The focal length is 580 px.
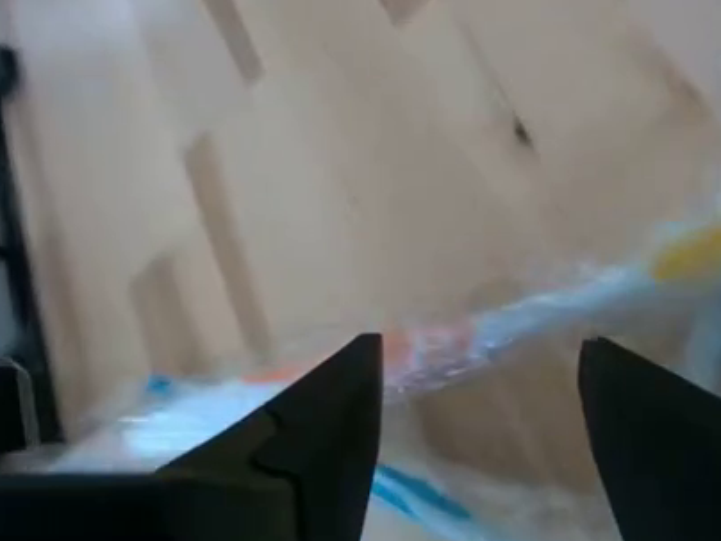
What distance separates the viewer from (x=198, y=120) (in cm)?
20.3

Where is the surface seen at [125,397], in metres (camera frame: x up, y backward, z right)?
(-0.043, -0.208, -0.079)

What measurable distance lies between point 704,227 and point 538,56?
0.055m

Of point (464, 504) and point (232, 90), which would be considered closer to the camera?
point (464, 504)

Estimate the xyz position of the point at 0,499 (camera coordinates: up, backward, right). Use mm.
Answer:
(-14, -38, -22)

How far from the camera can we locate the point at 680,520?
2.65 inches

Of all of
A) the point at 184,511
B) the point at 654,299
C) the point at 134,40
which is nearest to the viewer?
the point at 184,511

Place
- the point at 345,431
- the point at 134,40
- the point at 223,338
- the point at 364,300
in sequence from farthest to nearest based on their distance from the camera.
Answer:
the point at 134,40 > the point at 223,338 > the point at 364,300 > the point at 345,431

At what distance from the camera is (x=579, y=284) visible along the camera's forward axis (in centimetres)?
11.8

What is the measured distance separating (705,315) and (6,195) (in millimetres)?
291

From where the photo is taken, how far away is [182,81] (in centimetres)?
21.2

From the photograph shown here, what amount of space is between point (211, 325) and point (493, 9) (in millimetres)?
123

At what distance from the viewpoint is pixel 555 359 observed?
4.70 inches

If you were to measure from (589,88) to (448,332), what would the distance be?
2.51 inches

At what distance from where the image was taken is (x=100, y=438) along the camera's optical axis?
21.3cm

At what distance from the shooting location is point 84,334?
0.749 ft

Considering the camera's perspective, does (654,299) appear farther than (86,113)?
No

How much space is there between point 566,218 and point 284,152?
90 mm

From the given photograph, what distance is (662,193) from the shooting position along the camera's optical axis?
0.360ft

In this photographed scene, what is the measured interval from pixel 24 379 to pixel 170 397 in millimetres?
69

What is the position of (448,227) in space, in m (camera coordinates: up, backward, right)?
(0.010, -0.139, 0.022)

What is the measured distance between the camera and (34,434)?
218 millimetres

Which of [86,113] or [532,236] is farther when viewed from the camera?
[86,113]
